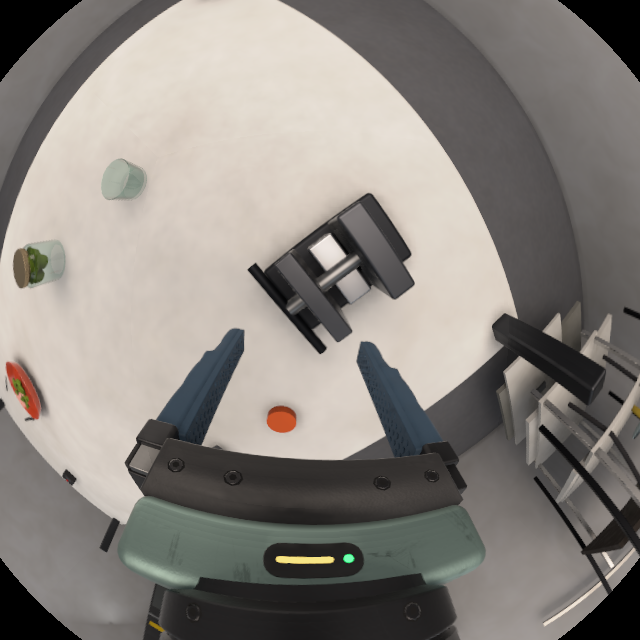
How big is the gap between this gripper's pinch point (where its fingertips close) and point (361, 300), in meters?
0.27

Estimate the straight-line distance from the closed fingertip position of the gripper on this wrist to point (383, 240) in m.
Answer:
0.17

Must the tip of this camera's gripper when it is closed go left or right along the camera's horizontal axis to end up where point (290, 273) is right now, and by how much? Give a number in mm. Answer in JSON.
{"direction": "left", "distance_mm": 21}

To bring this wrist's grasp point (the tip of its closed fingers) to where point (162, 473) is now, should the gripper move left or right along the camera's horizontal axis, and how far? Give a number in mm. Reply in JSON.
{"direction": "left", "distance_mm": 25}

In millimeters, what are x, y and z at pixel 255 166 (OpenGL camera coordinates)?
(-107, 254, -332)

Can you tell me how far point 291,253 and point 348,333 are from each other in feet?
0.39

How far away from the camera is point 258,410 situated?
1.591 feet

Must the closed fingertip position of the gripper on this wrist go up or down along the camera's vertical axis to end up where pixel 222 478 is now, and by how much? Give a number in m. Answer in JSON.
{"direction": "down", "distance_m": 0.019}

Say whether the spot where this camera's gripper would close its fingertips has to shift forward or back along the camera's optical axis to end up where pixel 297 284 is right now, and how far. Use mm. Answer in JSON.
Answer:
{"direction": "forward", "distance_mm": 104}

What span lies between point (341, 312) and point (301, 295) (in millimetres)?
78

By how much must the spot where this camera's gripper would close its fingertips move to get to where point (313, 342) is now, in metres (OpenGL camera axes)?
(0.003, -0.014, -0.177)

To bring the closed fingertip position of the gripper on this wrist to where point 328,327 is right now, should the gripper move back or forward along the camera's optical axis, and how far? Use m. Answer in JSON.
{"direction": "forward", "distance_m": 0.124}

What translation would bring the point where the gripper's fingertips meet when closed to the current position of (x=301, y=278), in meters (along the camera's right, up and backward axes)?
(-0.008, 0.065, -0.102)

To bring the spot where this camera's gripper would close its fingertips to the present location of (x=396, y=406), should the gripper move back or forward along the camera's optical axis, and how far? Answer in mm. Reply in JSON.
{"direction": "back", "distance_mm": 68}

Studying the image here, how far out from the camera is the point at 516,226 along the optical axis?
3.582ft

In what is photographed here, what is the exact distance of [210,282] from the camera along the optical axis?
0.39 m

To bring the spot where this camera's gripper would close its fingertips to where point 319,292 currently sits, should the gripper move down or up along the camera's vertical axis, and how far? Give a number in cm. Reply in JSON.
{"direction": "up", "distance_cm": 5.0}

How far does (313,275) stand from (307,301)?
0.06m

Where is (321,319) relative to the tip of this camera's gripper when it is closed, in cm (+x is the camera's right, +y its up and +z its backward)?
(1.4, 1.9, -12.0)

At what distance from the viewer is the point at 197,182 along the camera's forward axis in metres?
0.33
